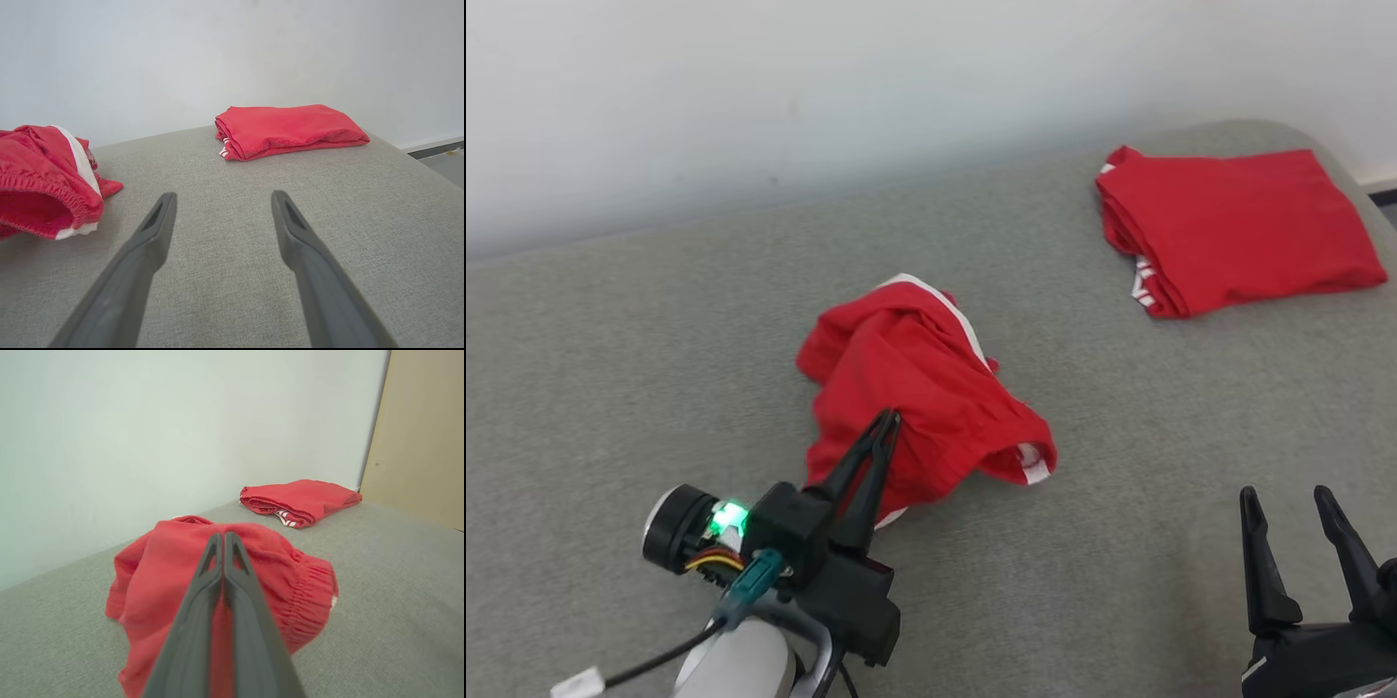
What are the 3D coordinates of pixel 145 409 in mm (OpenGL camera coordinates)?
(-179, 238, -487)

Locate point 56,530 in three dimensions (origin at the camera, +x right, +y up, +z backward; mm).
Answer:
(-347, -13, -445)

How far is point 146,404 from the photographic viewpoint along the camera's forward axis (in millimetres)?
484

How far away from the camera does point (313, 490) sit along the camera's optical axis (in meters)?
0.505

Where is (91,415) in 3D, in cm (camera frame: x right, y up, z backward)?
(-26.0, 20.1, -42.6)

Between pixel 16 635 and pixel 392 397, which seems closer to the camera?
pixel 16 635

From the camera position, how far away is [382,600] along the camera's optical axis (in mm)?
271

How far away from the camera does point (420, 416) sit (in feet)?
3.289

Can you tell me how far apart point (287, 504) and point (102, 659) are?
0.346 m

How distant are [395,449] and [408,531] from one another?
0.878 meters

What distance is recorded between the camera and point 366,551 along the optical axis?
35.3cm

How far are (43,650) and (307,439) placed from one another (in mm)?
918

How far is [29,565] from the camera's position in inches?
16.92

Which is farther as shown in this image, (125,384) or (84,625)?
(125,384)

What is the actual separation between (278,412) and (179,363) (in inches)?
13.74

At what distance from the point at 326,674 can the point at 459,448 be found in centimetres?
118.6

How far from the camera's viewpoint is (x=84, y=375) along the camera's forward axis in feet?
1.307

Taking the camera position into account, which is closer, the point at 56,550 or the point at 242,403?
the point at 56,550

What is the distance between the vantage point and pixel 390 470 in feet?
3.766

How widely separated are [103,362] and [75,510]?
0.915ft

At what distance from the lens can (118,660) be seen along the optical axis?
0.603 ft

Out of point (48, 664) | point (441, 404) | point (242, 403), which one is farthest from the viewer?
point (441, 404)

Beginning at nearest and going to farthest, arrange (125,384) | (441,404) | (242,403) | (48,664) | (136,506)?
(48,664) < (125,384) < (136,506) < (242,403) < (441,404)
